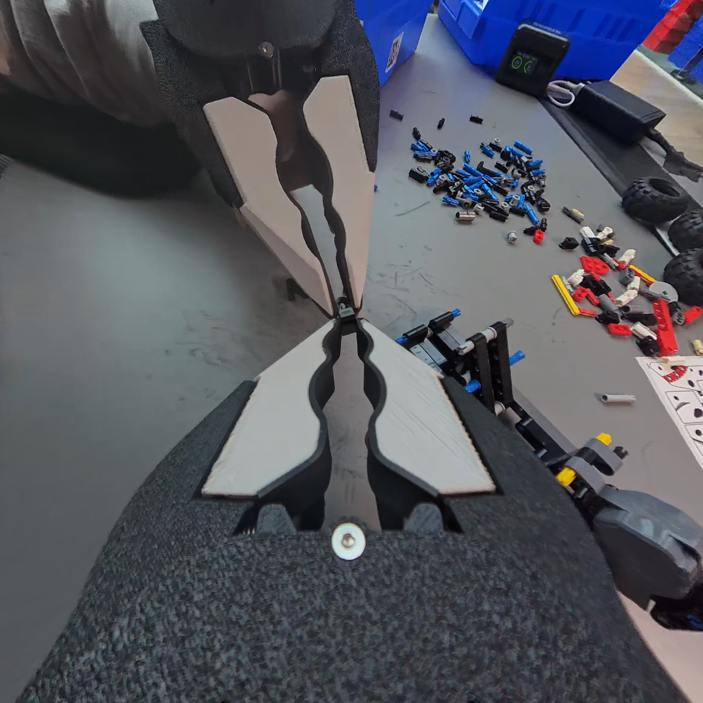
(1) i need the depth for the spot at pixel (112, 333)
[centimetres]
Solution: Around 17.3 centimetres
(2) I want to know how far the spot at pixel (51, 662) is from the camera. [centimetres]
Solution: Around 4.3 centimetres
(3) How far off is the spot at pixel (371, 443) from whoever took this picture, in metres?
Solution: Around 0.075 metres
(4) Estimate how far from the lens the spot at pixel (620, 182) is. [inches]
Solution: Around 13.9 inches
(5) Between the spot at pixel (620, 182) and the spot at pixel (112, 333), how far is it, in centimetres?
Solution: Around 53.1 centimetres
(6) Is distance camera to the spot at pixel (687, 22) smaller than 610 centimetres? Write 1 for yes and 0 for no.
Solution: 1
